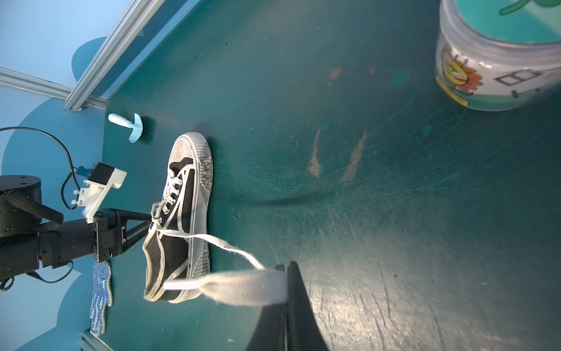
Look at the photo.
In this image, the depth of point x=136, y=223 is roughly 40.5 cm.
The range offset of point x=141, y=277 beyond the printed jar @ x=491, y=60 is 33.8 cm.
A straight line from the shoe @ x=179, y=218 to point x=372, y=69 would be 30.9 cm long.
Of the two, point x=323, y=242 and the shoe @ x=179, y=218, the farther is the shoe @ x=179, y=218.
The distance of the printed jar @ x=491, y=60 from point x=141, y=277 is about 62.3 cm.
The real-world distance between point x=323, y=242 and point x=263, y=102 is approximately 19.4 cm.
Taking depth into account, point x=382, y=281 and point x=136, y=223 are 45.3 cm apart.
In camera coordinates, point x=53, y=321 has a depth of 58.6 cm.
